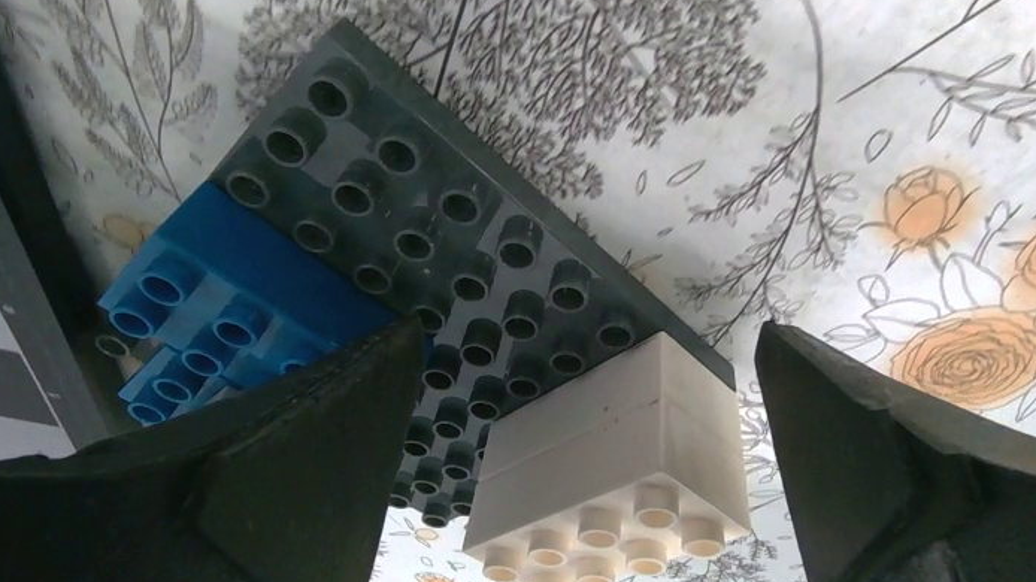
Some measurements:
If the blue brick located at x=217, y=291 is towed to the right on screen, is it being pulled toward the white brick located at x=620, y=440?
Options: no | yes
yes
Would pushing the blue brick located at x=217, y=291 toward the white brick located at x=620, y=440 send it rightward in this image?
Options: no | yes
yes
